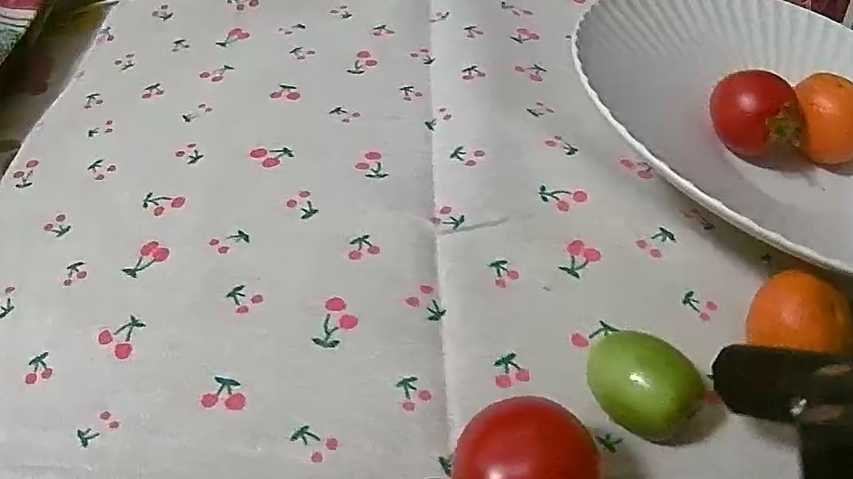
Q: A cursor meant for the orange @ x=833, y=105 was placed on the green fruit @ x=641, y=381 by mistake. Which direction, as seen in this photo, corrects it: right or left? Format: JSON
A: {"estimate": "right"}
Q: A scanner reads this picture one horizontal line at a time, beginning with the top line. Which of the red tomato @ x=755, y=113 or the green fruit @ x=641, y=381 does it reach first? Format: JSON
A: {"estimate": "the red tomato"}
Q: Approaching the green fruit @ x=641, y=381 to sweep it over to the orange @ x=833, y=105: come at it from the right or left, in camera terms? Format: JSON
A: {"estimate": "left"}
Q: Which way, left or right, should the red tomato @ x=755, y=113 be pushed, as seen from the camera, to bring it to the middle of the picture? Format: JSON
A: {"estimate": "left"}
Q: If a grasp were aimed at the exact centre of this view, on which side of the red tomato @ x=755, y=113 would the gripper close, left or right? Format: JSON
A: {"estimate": "left"}
